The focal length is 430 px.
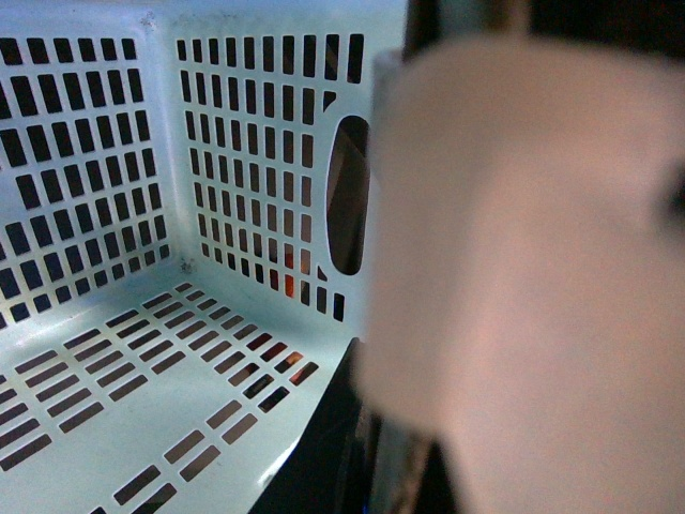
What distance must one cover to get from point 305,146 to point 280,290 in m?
0.118

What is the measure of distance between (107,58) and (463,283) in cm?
30.6

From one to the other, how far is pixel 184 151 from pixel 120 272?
0.357 ft

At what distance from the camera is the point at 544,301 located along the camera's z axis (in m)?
0.071

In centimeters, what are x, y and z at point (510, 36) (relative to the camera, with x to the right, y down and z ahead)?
(2.5, -3.4, 6.4)

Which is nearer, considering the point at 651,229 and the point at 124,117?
the point at 651,229

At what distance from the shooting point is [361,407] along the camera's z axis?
79 millimetres

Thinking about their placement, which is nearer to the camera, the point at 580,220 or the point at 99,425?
the point at 580,220

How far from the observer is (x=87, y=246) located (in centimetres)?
31.2

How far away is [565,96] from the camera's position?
6.5 centimetres

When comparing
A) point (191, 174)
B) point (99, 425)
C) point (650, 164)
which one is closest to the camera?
point (650, 164)

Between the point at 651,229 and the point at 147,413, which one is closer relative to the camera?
the point at 651,229

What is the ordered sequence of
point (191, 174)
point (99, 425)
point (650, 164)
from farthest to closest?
point (191, 174) > point (99, 425) > point (650, 164)

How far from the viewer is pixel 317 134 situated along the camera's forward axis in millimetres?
260

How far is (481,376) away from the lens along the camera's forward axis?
74 millimetres

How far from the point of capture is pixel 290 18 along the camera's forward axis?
24.0 centimetres

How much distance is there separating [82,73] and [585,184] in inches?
12.21

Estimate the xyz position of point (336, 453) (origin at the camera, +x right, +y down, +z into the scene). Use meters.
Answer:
(-0.001, 0.031, 0.069)

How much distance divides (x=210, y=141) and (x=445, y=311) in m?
0.283

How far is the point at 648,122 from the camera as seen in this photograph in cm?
6.3

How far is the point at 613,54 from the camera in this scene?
0.062 metres

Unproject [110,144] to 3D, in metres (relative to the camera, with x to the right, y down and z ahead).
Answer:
(-0.166, -0.085, 0.303)

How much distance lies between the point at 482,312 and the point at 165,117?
1.048 feet
